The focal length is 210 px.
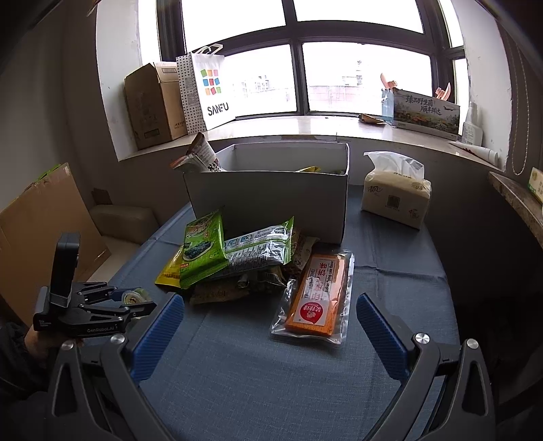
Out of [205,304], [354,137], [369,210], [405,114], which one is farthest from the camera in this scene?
[405,114]

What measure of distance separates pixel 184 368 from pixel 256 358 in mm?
87

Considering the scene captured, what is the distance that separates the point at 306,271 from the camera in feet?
0.914

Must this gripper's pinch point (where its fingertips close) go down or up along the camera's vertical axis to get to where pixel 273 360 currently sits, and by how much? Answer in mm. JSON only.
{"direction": "down", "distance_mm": 98}

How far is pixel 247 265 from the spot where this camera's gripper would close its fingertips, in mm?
119

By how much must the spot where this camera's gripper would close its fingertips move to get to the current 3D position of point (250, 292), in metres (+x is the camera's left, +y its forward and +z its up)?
(0.024, 0.144, -0.041)

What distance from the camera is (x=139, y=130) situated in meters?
0.755

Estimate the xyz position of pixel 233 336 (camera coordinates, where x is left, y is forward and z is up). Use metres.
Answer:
(0.041, 0.224, -0.119)

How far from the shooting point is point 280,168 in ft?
1.624

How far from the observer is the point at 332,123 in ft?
2.065

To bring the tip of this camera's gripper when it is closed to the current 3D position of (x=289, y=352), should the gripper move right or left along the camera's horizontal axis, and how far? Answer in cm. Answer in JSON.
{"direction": "right", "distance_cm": 2.3}

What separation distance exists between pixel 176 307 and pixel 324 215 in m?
0.255

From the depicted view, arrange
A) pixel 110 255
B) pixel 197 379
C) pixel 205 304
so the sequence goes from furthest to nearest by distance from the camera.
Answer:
1. pixel 110 255
2. pixel 205 304
3. pixel 197 379

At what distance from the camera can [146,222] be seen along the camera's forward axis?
810 millimetres

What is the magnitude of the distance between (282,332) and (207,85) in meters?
1.010

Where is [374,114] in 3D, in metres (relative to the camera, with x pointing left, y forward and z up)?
(-0.526, 0.809, 0.597)

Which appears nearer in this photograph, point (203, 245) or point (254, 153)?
point (203, 245)

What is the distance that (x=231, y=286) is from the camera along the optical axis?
10.22 inches

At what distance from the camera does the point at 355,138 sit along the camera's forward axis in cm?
43.4

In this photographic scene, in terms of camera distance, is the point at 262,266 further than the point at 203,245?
No

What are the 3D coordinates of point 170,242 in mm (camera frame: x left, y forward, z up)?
(197, 390, -16)

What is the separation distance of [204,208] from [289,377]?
32.2 centimetres

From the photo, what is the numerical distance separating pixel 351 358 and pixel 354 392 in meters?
0.041

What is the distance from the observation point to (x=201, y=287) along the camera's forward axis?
0.266m

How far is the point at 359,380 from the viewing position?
0.159 metres

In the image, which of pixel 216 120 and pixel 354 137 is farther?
pixel 216 120

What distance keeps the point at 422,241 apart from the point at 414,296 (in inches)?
5.28
